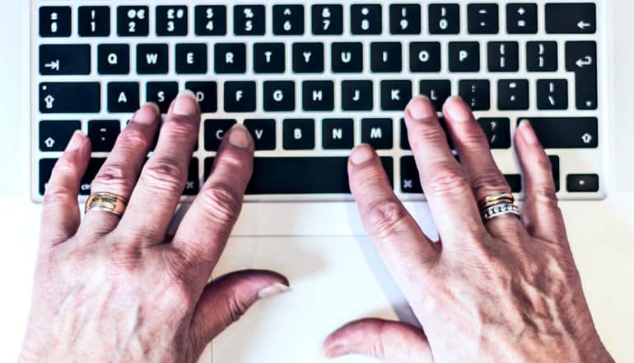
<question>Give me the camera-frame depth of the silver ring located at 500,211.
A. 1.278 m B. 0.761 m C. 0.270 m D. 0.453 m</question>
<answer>D</answer>
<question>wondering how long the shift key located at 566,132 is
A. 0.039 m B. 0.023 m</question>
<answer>A</answer>
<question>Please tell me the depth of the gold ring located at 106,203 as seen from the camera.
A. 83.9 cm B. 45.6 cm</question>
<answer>B</answer>
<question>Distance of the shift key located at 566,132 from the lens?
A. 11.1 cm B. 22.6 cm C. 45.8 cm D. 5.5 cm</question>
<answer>C</answer>
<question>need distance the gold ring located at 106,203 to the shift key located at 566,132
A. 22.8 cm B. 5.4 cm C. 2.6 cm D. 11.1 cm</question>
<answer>A</answer>
